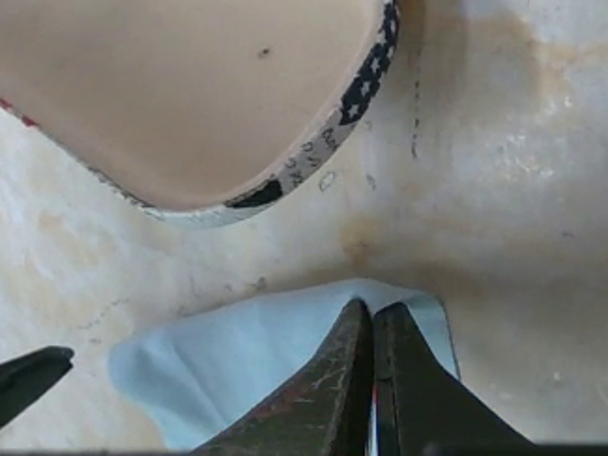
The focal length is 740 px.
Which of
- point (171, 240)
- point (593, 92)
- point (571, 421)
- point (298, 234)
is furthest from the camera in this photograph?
point (171, 240)

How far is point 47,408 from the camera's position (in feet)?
1.12

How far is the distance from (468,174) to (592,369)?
0.137 feet

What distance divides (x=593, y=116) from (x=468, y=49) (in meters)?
0.03

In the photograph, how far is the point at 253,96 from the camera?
141 mm

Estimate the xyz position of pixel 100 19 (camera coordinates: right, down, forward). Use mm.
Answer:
(-46, -47, 172)

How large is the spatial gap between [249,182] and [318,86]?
28 mm

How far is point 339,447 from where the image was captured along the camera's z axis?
7.7cm

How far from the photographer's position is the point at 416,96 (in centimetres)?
13.7

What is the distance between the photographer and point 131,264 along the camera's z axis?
24.1cm

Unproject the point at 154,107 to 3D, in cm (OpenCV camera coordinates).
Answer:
(-2.9, -2.4, 14.7)

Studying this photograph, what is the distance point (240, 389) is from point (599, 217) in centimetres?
12.7

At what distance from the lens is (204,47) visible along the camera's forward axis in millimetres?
154

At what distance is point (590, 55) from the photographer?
10.9cm

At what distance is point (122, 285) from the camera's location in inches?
9.84

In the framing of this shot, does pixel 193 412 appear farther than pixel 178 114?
Yes

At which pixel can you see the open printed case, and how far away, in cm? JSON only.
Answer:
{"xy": [118, 21], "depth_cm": 17.0}

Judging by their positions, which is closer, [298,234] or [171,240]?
[298,234]
